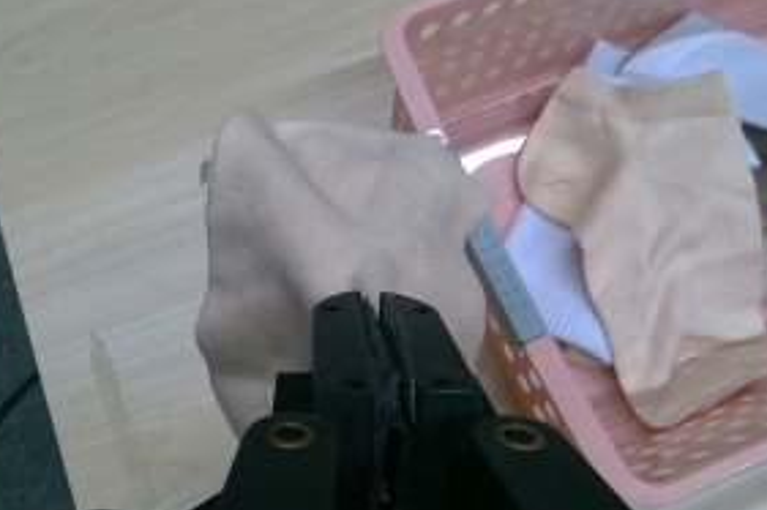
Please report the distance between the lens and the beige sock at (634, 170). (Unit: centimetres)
27.2 cm

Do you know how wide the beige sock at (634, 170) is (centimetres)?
8.0 cm

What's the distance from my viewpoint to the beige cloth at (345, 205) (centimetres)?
15.3 cm

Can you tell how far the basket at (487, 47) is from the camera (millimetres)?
282 mm

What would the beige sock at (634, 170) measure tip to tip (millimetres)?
162 mm

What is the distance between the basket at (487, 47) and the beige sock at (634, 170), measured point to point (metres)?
0.090 m

